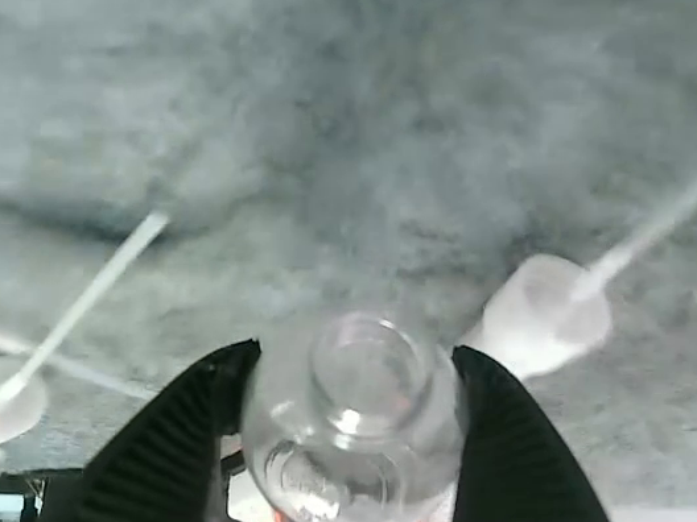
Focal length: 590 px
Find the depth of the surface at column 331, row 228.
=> approx. 13.4 centimeters
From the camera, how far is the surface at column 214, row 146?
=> approx. 11.4 centimeters
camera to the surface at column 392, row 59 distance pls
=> approx. 9.8 centimeters
